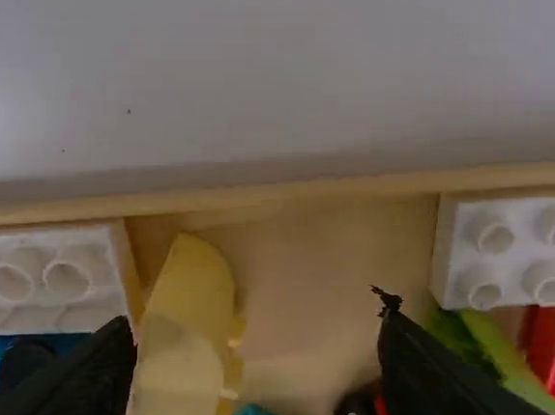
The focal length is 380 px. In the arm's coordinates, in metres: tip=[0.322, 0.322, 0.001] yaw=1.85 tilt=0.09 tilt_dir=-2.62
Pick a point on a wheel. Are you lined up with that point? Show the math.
Wheel: pixel (356, 409)
Going straight down, the gripper lands at: (257, 288)
Gap right in the image ≈ 0.032 m
Gap up in the image ≈ -0.041 m
Image right, in the arm's axes = (cos(yaw), sin(yaw)) = (cos(1.85), sin(1.85)) = (-0.276, 0.961)
Image up, in the arm's axes = (-sin(yaw), cos(yaw)) = (-0.961, -0.276)
Move = gap right · image right + gap up · image up = 0.032 · (-0.276, 0.961) + (-0.041) · (-0.961, -0.276) = (0.031, 0.042) m
Target = tip + move = (0.322, 0.322) + (0.031, 0.042) = (0.353, 0.364) m
Distance to move = √(0.031² + 0.042²) = 0.052 m
Lined up (within 0.02 m)? 0.052 ≥ 0.02, so no
